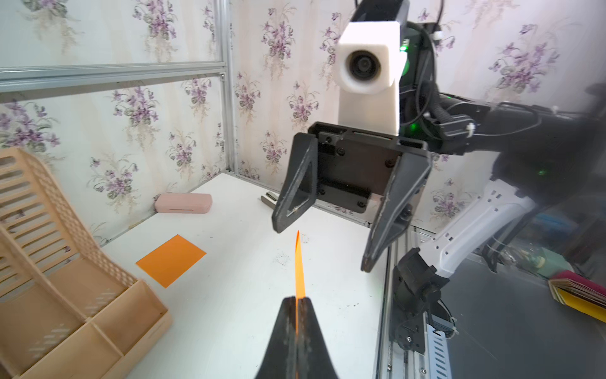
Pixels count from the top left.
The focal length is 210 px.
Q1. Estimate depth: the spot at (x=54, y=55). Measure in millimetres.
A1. 423

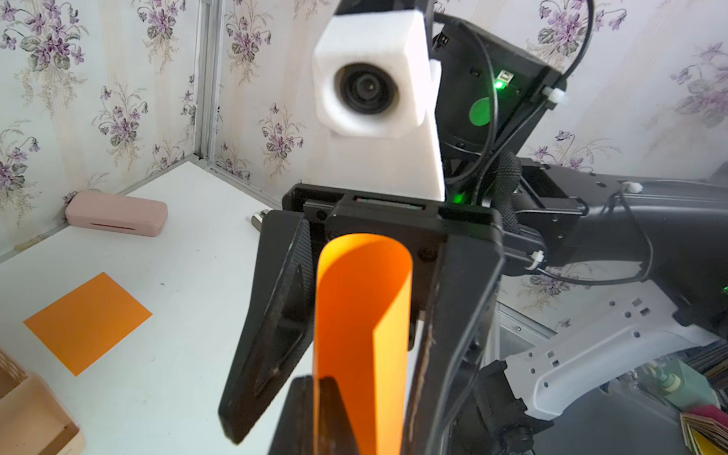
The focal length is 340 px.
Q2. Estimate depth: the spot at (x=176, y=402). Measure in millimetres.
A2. 439

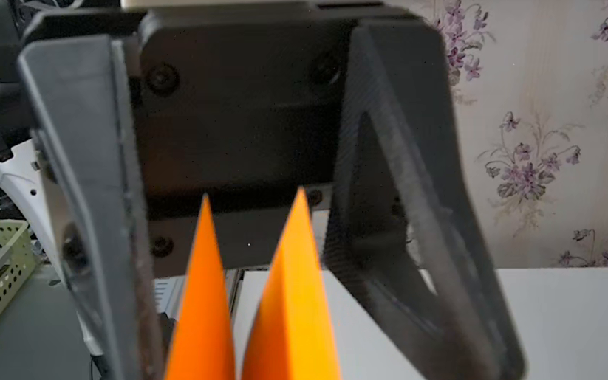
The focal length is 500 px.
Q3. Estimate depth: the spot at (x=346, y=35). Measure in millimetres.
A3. 122

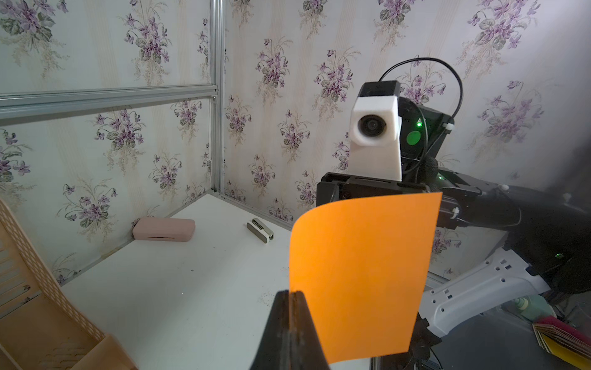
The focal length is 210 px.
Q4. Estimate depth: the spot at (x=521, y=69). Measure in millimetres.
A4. 485

